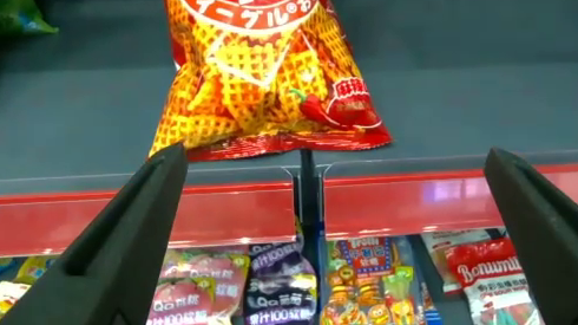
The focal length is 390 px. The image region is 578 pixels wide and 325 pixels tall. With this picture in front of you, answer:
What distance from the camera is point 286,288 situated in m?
0.576

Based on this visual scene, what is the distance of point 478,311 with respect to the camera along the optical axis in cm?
53.7

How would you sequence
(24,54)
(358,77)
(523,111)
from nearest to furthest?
1. (358,77)
2. (523,111)
3. (24,54)

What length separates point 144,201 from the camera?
3.93 inches

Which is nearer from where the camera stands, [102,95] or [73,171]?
[73,171]

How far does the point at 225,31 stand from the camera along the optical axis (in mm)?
213

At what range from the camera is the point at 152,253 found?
99mm

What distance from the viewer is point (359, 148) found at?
241mm

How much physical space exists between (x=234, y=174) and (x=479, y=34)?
27.5cm

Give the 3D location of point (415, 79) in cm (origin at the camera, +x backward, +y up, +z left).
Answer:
(-30.7, 6.5, -10.1)

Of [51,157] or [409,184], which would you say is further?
[51,157]

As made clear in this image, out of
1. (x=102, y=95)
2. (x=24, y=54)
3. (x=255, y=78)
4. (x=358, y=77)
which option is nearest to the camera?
(x=255, y=78)

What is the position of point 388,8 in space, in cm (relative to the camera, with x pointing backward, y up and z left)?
(-40.6, 15.9, -10.4)

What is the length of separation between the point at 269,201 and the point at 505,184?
14.5 cm

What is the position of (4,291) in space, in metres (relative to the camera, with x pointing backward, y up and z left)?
(-0.585, -0.187, 0.412)

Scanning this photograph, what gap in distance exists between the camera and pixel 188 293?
0.559m

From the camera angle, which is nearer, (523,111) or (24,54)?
(523,111)

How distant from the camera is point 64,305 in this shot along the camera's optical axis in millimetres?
71

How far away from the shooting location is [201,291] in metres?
0.563

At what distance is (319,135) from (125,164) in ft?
0.403

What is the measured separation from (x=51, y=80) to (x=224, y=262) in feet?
1.173

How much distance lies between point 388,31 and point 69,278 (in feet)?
1.166

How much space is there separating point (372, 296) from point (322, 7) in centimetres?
42.9
